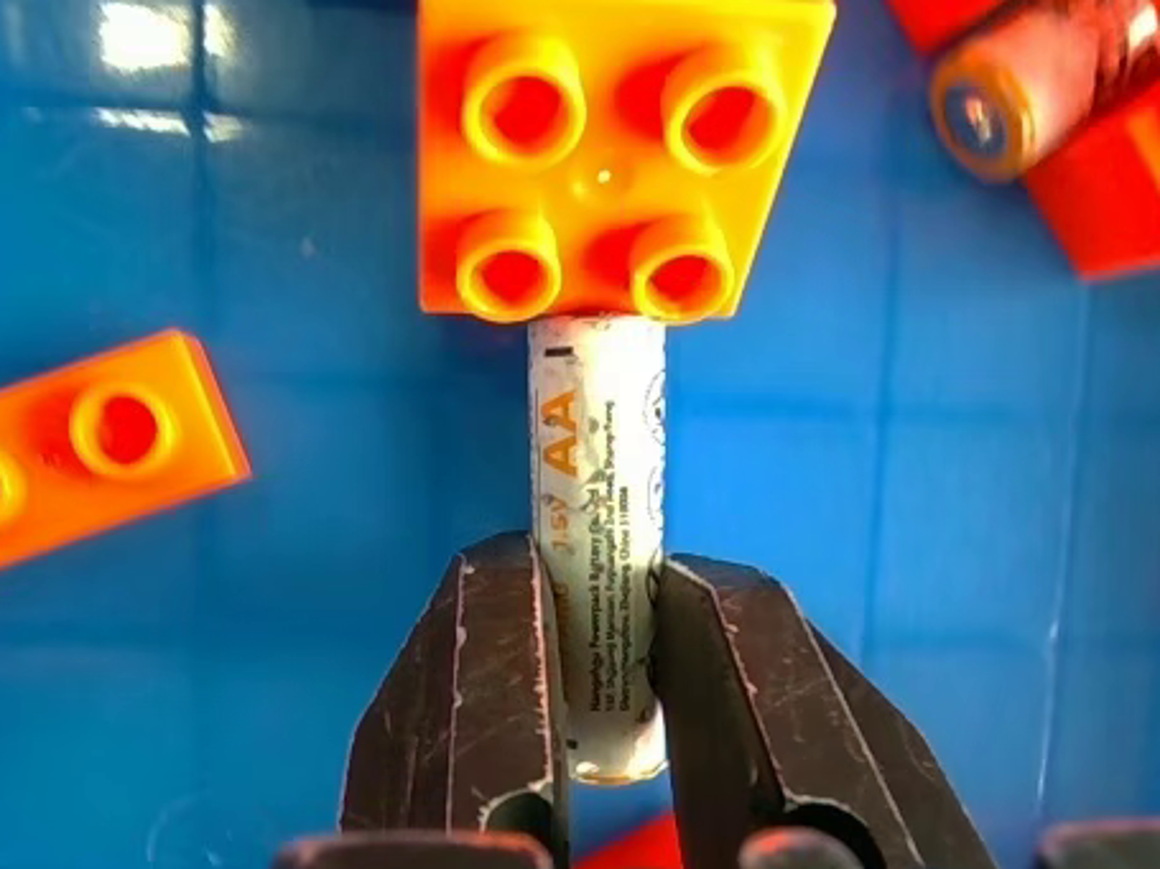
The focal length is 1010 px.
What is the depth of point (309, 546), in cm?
11.1
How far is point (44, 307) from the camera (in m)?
0.106
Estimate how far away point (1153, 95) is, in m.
0.102
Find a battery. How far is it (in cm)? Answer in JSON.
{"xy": [597, 490], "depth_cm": 10.6}
